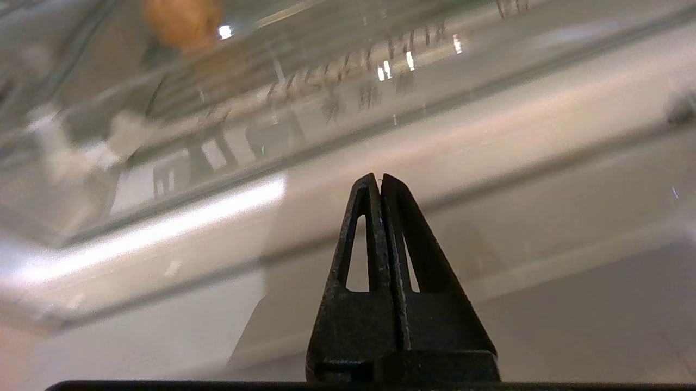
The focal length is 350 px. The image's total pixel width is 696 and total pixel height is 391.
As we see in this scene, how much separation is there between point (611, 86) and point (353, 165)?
0.143m

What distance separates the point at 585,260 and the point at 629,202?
4.3 cm

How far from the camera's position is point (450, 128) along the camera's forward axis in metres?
0.190

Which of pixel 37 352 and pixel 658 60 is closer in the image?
pixel 658 60

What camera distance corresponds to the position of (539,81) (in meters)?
0.188

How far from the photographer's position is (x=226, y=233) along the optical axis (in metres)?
0.217

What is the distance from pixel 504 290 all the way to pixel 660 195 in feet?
0.333

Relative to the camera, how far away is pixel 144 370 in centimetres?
22.3

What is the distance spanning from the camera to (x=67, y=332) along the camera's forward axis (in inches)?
10.16

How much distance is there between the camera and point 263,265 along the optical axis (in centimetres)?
23.9

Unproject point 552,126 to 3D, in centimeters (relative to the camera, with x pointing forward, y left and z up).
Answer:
(19.8, -11.5, 4.0)

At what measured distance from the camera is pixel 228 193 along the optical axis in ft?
0.669

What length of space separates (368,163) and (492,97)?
0.254ft

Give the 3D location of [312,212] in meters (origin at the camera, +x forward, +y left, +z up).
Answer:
(0.210, 0.022, -0.010)

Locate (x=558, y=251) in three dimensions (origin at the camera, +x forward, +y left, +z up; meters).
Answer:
(0.192, -0.115, -0.030)

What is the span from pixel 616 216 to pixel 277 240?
199 mm

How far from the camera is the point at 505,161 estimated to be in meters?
0.210

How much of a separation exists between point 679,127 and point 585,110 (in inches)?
2.59

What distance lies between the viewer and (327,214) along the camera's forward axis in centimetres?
21.1
